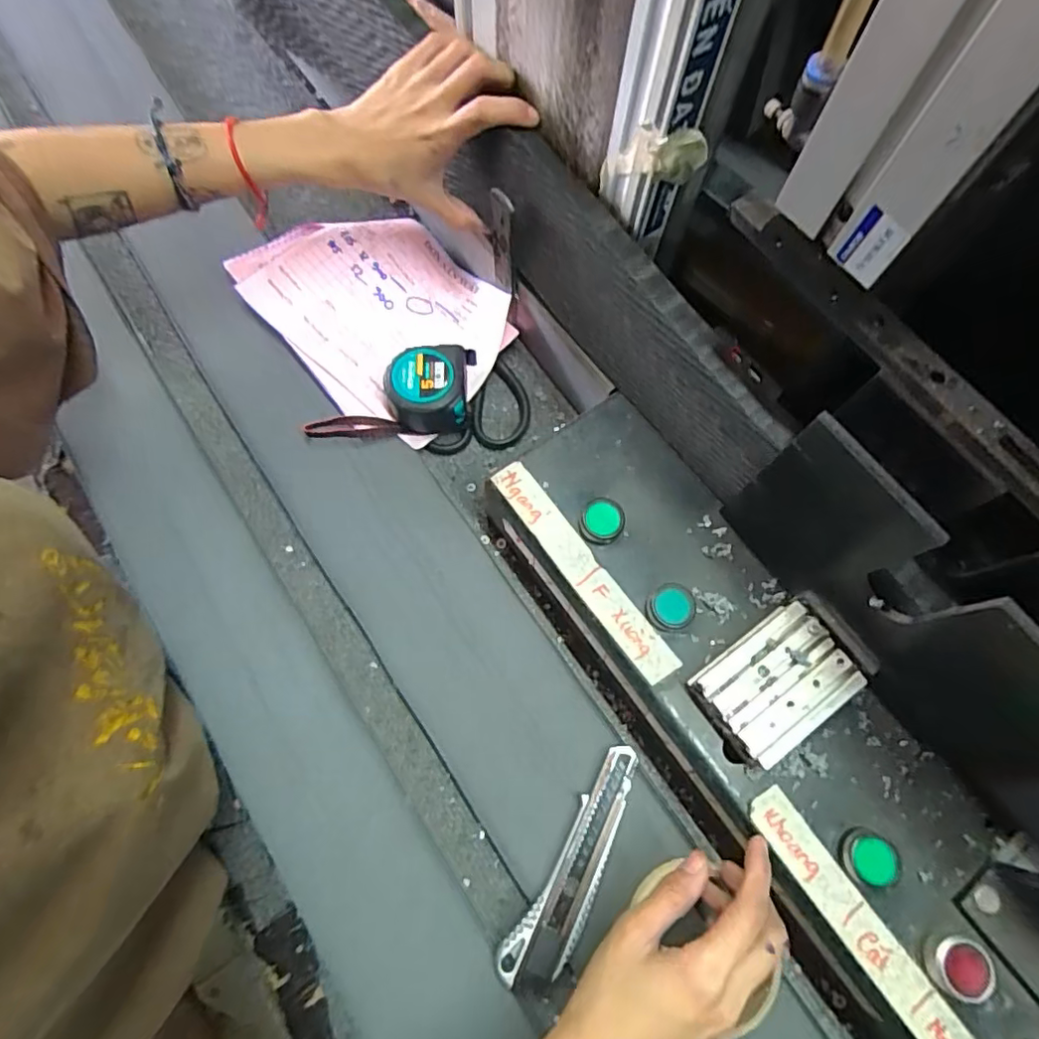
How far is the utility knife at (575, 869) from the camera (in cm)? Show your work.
Opposite edges: (637, 757), (510, 990)
Actual size across the view ≈ 16.5 cm
Apparent size = √((637 - 510)² + (990 - 757)²) = 265 px
Focal length ≈ 580 px
Depth = focal length · actual size / apparent size = 580 · 16.5 / 265 = 36.1 cm
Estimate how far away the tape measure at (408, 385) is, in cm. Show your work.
Opposite edges: (303, 427), (466, 423)
Actual size across the view ≈ 12.7 cm
Apparent size = √((466 - 303)² + (427 - 423)²) = 163 px
Depth = focal length · actual size / apparent size = 580 · 12.7 / 163 = 45.2 cm
